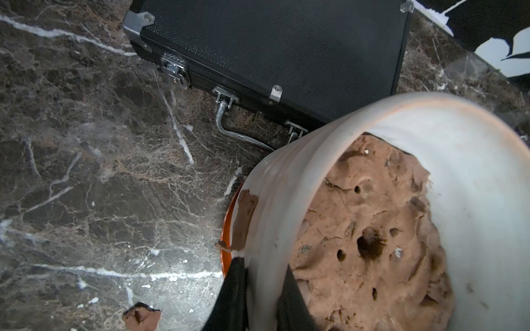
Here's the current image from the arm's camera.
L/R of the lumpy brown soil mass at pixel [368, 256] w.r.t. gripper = right
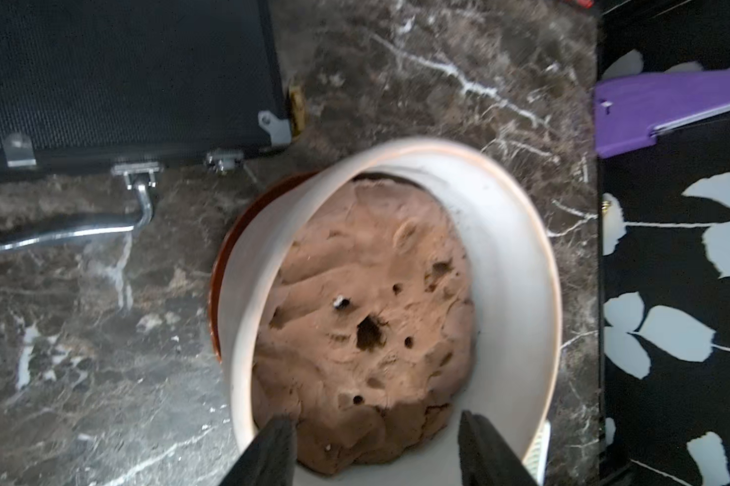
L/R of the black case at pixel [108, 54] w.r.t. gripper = left
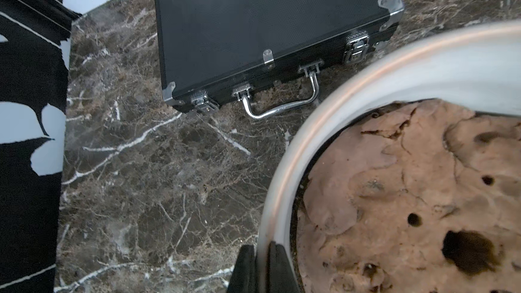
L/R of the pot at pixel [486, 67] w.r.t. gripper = right
